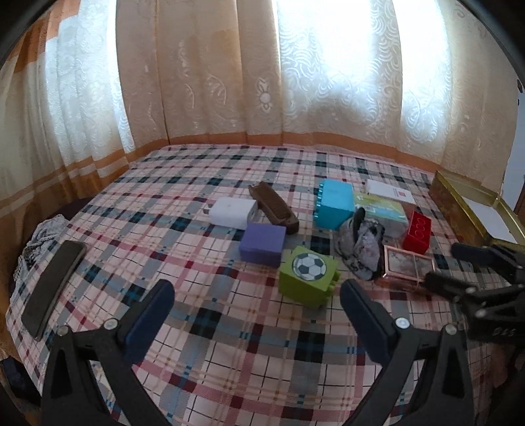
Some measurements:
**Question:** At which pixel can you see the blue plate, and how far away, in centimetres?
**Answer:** Not in the image

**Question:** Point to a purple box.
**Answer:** (262, 244)

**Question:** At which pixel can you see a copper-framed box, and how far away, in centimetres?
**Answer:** (408, 266), 15.0 cm

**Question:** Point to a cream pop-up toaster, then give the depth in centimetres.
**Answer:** Not in the image

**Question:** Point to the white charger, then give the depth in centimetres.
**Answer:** (233, 212), 21.9 cm

